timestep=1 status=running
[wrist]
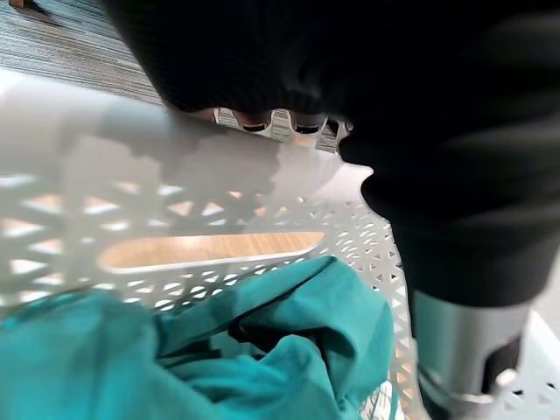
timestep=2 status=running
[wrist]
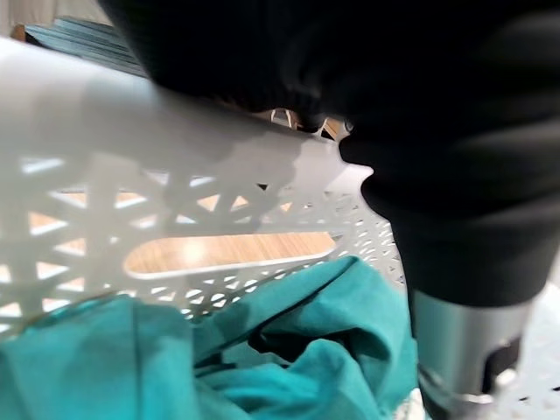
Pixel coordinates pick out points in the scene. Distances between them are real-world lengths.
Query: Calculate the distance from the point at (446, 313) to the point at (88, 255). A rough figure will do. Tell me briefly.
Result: About 10 centimetres apart.
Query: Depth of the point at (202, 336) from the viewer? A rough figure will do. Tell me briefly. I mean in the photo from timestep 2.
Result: Estimated at 13 centimetres.
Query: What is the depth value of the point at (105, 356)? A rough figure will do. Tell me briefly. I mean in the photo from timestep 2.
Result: Estimated at 9 centimetres.
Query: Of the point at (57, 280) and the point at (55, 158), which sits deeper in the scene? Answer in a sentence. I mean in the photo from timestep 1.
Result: The point at (57, 280) is further away.
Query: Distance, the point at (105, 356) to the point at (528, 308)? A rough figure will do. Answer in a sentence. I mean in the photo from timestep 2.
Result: It comes to 12 centimetres.
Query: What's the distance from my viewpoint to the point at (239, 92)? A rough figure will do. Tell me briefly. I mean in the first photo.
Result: 7 centimetres.
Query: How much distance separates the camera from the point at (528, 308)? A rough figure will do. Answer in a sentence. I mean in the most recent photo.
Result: It's about 7 centimetres away.
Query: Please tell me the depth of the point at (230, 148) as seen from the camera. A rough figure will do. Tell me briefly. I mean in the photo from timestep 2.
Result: 8 centimetres, roughly.
